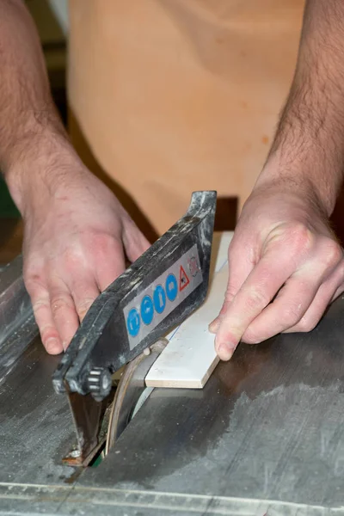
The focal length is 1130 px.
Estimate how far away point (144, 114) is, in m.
1.194
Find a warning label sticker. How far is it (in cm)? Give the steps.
Location: (162, 296)
Endpoints: (127, 335), (199, 255)
Size in the image = √((199 - 127)² + (335 - 255)²) = 108 px
Real size ≈ 7.8 cm
Depth = focal length × real size / size in the image = 1130 × 7.8 / 108 = 81.6 cm
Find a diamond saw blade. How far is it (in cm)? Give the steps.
Location: (132, 392)
Endpoints: (105, 454), (161, 339)
Size in the image = √((161 - 105)² + (454 - 339)²) = 128 px
Real size ≈ 9.1 cm
Depth = focal length × real size / size in the image = 1130 × 9.1 / 128 = 80.3 cm
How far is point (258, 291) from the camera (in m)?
0.839
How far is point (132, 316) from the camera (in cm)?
78.8
